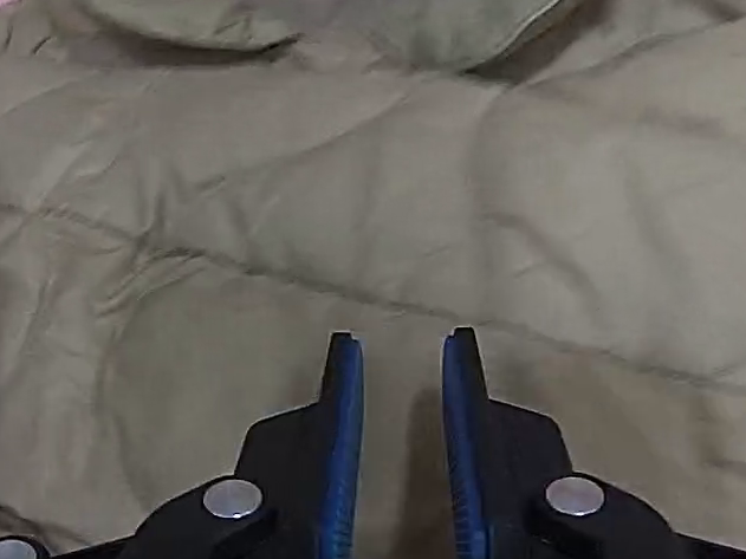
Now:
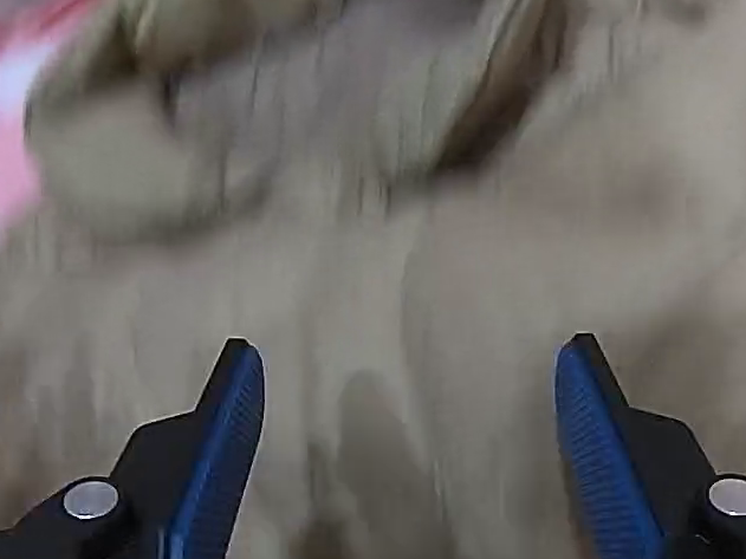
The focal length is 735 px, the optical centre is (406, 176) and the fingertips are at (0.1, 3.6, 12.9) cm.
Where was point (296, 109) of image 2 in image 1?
out of view
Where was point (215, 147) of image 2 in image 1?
out of view
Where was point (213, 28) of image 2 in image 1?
out of view
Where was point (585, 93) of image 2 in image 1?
[622, 49]
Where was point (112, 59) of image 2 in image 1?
out of view
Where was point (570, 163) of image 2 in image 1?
[617, 102]
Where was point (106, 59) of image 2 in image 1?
out of view
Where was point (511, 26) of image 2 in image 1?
out of view
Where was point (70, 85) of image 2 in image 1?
out of view
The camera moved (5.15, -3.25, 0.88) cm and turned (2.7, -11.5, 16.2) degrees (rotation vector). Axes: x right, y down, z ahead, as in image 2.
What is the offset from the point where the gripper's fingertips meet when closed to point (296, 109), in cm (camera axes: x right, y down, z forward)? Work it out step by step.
Same point in image 1: out of view, so can't triangulate
Estimated depth ~ 29.4 cm
Right of the camera = (x - centre x) * depth / focal length = (296 - 406) * 29.4 / 735 = -4.4 cm
Down from the camera = (y - centre y) * depth / focal length = (109 - 176) * 29.4 / 735 = -2.7 cm
From the fingertips = (right, down, depth) - fingertips = (-4.4, -2.7, 29.4) - (0.1, 3.6, 12.9) = (-4.5, -6.3, 16.5) cm
Would the fingertips close on that exact spot? no
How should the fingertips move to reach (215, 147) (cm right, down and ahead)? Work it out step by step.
Same point in image 1: out of view, so can't triangulate
Estimated depth ~ 28.5 cm
Right of the camera ~ -7.6 cm
Down from the camera ~ -1.2 cm
From the fingertips = (right, down, depth) - fingertips = (-7.6, -1.2, 28.5) - (0.1, 3.6, 12.9) = (-7.7, -4.8, 15.6) cm
Would the fingertips close on that exact spot? no
